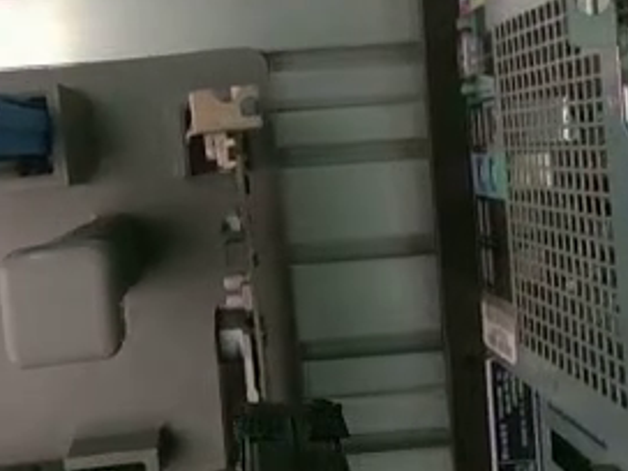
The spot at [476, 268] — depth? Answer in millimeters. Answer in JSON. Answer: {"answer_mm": 362}
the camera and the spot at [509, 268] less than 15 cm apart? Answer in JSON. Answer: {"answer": false}
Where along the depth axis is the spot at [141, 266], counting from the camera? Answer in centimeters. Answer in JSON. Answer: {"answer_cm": 35.8}
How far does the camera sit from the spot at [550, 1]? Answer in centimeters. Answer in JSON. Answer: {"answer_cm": 26.2}
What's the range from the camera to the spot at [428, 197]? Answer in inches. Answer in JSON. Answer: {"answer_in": 14.9}
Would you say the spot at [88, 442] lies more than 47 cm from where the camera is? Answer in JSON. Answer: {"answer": false}
